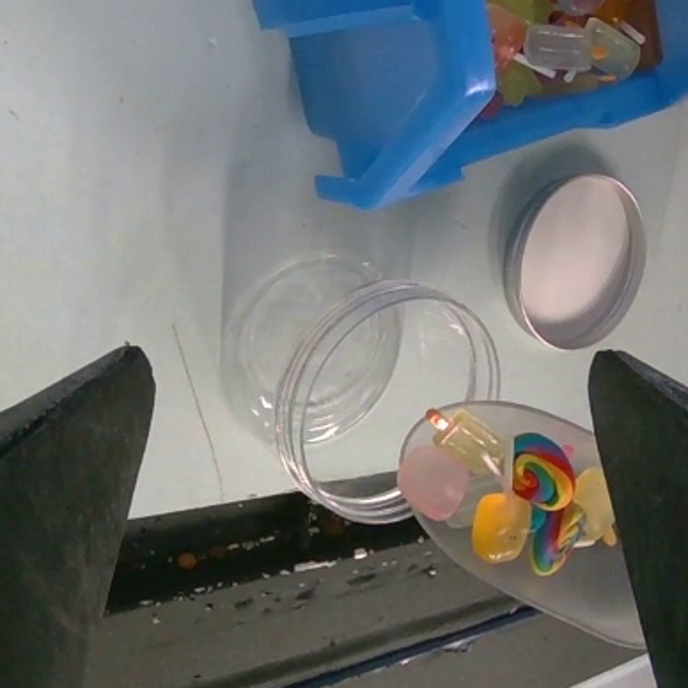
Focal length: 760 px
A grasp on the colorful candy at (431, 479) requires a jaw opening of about 2.3 cm.
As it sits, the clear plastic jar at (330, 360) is 5.0 cm tall.
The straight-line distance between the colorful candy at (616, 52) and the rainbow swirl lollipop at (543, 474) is 15.8 cm.
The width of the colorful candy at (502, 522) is 1.7 cm.
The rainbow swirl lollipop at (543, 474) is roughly 1.8 cm across.
